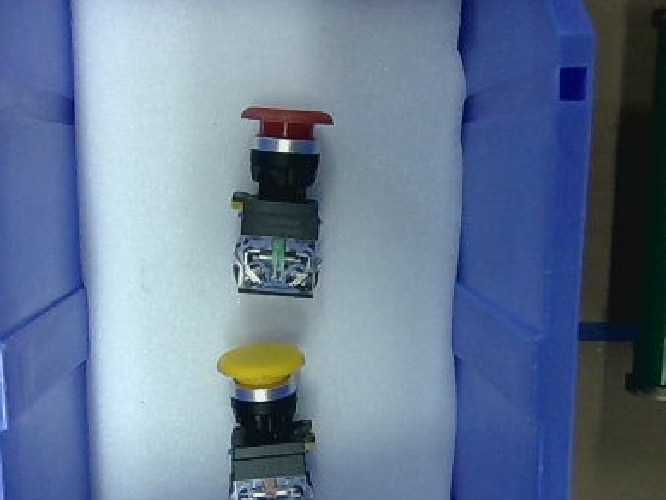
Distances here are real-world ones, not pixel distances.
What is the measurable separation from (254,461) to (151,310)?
0.08 m

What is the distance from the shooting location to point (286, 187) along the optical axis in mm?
330

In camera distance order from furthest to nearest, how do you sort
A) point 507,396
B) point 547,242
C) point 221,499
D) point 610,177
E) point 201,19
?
point 610,177, point 221,499, point 201,19, point 507,396, point 547,242

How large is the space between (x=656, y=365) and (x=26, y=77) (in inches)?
10.95

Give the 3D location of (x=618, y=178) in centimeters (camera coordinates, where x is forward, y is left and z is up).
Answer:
(40.1, -14.0, 3.4)

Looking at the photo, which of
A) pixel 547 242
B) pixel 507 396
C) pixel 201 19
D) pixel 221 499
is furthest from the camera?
pixel 221 499

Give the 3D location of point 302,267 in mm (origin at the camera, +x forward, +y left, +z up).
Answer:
(334, 13, -8)

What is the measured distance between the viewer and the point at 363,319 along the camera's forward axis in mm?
367

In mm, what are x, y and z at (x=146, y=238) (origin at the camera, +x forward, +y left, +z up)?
(355, 84, 5)

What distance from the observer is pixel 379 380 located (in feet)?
1.22

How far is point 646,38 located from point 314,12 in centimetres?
16.4

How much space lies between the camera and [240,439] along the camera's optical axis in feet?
1.14

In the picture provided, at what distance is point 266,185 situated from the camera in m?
0.33

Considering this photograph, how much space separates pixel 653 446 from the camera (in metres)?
0.42

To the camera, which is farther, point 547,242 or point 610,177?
point 610,177

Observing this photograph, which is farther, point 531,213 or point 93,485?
point 93,485

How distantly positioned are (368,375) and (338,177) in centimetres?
9.3

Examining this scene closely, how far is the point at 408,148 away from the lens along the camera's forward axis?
0.36 m

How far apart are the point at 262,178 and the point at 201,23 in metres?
0.08

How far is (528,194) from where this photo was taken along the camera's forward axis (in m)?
0.28

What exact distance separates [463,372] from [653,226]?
0.10m

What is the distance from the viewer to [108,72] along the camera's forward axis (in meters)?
0.35

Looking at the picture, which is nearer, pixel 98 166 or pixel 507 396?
pixel 507 396
